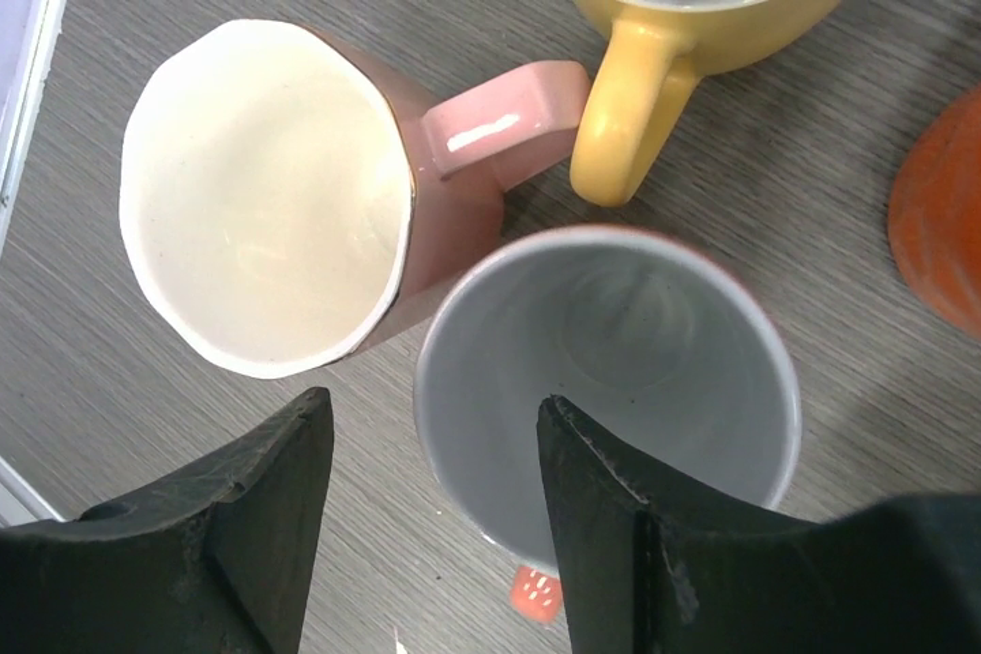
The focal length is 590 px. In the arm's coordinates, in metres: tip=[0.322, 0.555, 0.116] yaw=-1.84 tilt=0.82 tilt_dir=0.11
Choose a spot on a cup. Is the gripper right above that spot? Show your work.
Cup: at (594, 316)
Spot straight below the gripper: (433, 405)
Gap right in the image: about 0.027 m
Gap up in the image: about 0.015 m
Image right, in the arm's axes = (cos(yaw), sin(yaw)) = (cos(-1.84), sin(-1.84)) = (-0.266, -0.964)
Image up, in the arm's axes = (-sin(yaw), cos(yaw)) = (0.964, -0.266)
Move = gap right * image right + gap up * image up = 0.027 * (-0.266, -0.964) + 0.015 * (0.964, -0.266) = (0.007, -0.030) m
Target = tip + move = (0.322, 0.555) + (0.007, -0.030) = (0.329, 0.525) m
Distance to move = sqrt(0.007^2 + (-0.030)^2) = 0.031 m
Lined up (within 0.02 m)? 0.031 >= 0.02, so no
